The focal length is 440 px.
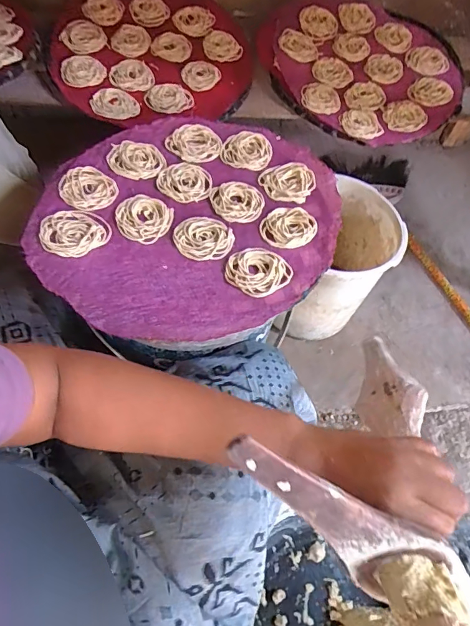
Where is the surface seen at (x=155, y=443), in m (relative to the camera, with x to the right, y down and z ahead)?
(-0.065, 0.107, 0.364)

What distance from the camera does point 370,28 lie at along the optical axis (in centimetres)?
87.5

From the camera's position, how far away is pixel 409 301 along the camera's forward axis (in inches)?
39.01

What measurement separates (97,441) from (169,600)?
0.167 metres

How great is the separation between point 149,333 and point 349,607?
535 millimetres

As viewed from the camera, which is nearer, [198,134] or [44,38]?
[198,134]

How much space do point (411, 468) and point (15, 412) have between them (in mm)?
281

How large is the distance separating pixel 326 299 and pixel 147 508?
18.12 inches

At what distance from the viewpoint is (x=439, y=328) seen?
3.153 ft

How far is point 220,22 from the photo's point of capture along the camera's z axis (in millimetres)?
814

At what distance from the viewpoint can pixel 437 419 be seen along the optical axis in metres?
0.856

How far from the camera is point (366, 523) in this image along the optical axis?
0.896ft

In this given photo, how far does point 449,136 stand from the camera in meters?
1.328

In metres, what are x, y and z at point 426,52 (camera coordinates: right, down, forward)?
(0.367, -0.501, 0.848)

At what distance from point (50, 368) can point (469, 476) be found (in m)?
0.771

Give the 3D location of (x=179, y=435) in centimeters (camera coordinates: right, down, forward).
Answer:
(-4.5, 9.9, 35.9)

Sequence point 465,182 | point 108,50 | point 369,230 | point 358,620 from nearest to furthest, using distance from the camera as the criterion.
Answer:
point 358,620 < point 108,50 < point 369,230 < point 465,182

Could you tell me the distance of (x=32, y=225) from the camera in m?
0.503

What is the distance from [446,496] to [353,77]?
0.749m

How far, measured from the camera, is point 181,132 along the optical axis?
0.627 metres

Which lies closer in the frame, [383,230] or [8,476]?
[8,476]

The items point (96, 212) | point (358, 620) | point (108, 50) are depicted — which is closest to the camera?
point (96, 212)

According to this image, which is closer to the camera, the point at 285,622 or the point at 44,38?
the point at 285,622
